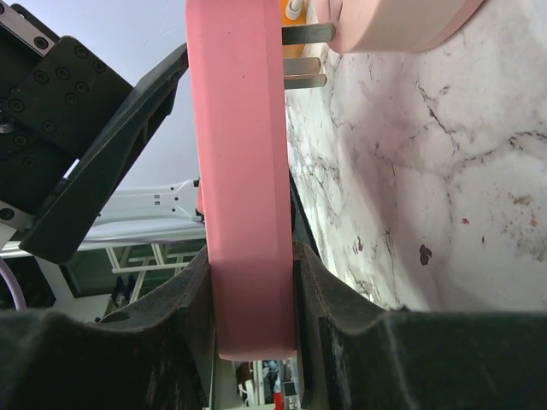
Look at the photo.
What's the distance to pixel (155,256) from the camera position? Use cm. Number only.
310.1
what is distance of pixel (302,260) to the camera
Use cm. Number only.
11.9
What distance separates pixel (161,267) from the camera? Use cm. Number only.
307.8
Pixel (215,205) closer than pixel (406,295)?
Yes.
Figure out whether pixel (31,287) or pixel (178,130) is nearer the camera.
pixel (178,130)
